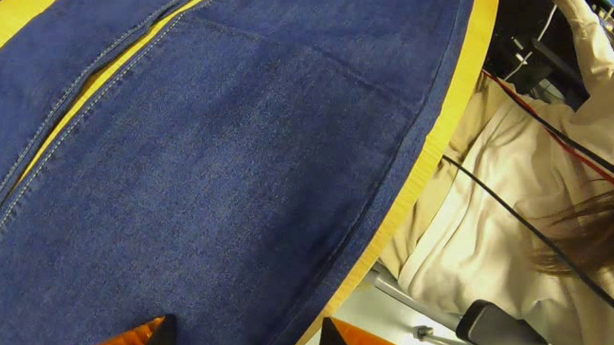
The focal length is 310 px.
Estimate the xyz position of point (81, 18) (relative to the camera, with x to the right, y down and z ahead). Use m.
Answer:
(-0.183, -0.167, 0.181)

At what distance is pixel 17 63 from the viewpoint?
16.4 cm

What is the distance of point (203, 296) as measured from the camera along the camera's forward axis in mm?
128

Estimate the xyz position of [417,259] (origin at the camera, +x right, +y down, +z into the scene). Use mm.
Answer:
(132, 108, 325)

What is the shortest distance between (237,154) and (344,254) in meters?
0.078

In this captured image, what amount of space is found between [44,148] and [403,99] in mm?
234

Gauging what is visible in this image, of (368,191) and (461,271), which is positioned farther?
(461,271)

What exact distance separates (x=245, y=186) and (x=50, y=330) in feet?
0.507

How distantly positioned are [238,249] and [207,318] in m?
0.042

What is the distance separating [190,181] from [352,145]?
0.286ft

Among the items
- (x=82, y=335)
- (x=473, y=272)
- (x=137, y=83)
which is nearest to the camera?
(x=82, y=335)

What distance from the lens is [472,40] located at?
0.221m

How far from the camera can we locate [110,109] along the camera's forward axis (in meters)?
0.156

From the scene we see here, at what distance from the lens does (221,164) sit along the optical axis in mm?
151

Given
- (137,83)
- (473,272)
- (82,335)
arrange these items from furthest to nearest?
(473,272) → (137,83) → (82,335)

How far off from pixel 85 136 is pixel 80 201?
0.047 metres

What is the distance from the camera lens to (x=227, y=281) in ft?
0.432

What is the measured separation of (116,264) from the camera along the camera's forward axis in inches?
5.01

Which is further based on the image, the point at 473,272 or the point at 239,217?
the point at 473,272

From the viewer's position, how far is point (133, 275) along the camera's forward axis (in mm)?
127

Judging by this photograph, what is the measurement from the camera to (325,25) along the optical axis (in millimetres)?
192

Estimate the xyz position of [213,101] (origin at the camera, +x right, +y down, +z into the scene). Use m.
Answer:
(-0.051, -0.047, 0.162)
